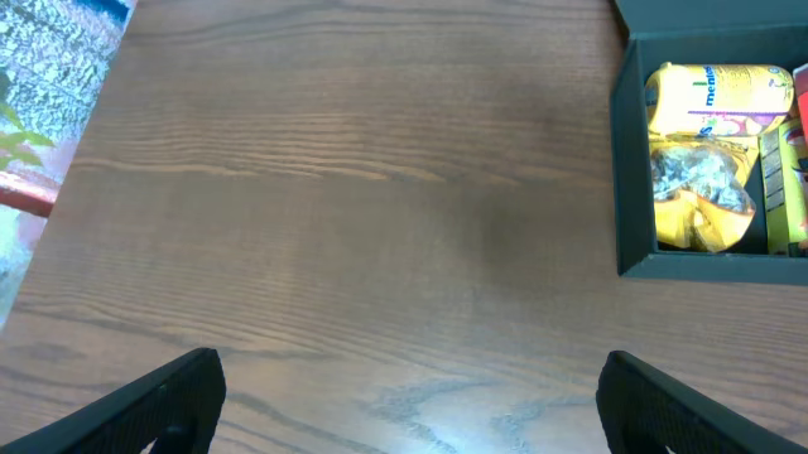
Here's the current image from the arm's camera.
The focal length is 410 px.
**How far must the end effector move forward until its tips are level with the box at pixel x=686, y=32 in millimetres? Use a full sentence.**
Along the gripper's pointing direction, the box at pixel x=686, y=32 lies ahead of the fingertips by 283 mm.

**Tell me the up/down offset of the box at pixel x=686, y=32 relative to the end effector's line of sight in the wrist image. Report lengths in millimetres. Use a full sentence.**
For the arm to point straight at the box at pixel x=686, y=32, its up/down shift in the gripper's own frame is 70 mm up.

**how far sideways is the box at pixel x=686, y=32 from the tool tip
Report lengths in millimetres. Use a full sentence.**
With respect to the gripper tips, the lateral displacement of the box at pixel x=686, y=32 is 219 mm to the right.

